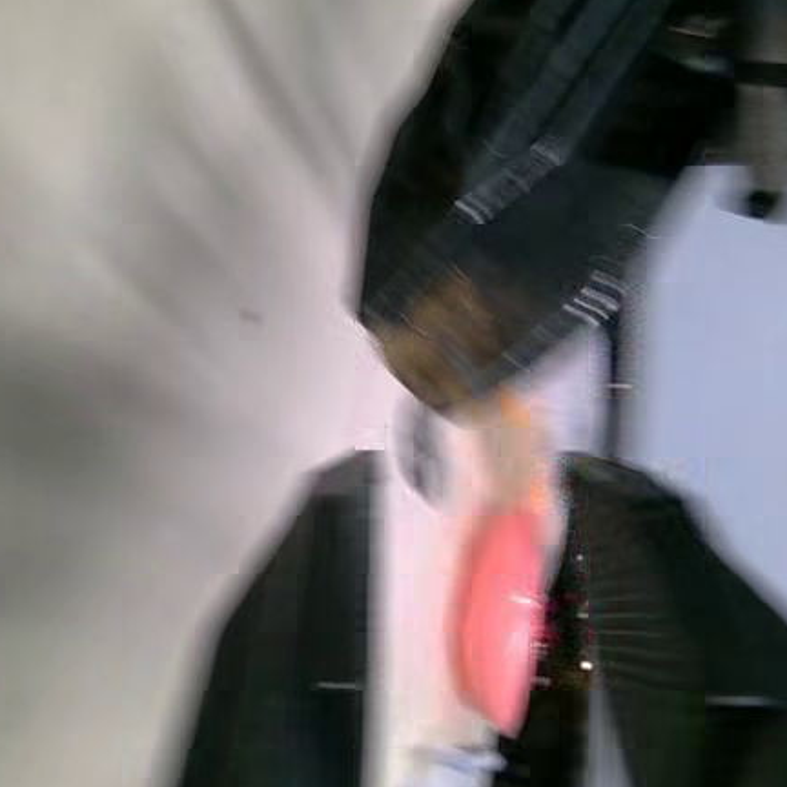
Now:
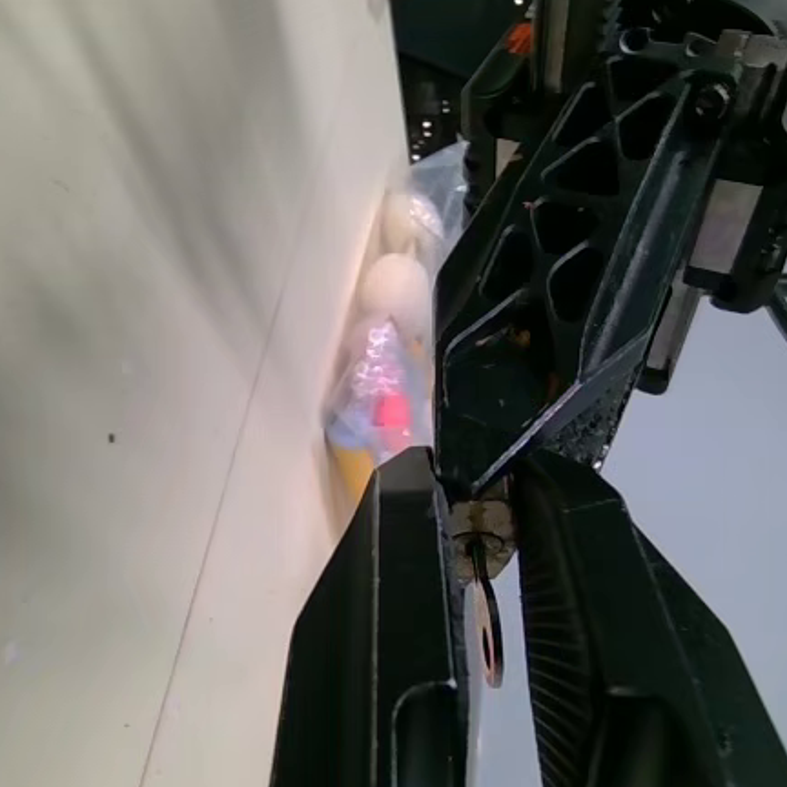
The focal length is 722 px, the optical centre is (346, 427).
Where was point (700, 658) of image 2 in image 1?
on the gripper
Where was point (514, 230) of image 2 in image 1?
moved
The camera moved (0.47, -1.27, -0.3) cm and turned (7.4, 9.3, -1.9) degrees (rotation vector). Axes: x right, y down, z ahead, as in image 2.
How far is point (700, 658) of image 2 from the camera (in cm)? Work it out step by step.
Match in image 1: it moves with the camera, so can't triangulate
Depth ≈ 6.2 cm
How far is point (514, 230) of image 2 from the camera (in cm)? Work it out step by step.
Match in image 1: it moved, so can't triangulate
Depth ≈ 9.8 cm
